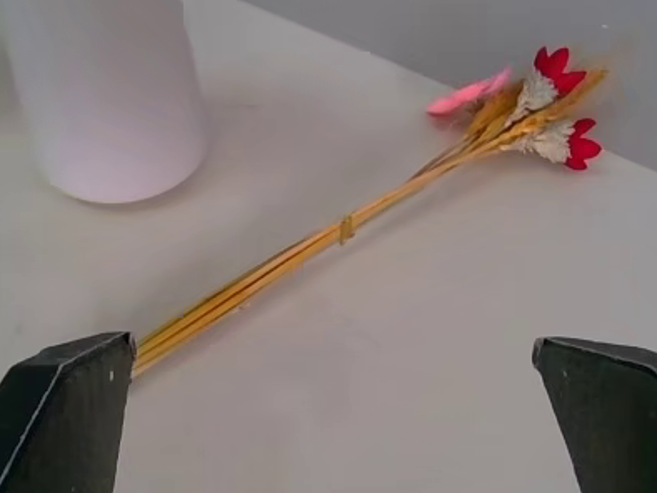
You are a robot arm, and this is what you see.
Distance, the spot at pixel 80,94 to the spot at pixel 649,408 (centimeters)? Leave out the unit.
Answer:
22.9
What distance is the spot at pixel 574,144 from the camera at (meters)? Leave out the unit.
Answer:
0.332
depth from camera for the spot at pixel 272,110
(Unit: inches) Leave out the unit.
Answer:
14.2
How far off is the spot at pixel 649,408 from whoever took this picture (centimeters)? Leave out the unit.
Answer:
7.6
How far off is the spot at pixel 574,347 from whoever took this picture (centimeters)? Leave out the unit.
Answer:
9.4
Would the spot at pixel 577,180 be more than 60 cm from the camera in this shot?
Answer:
no
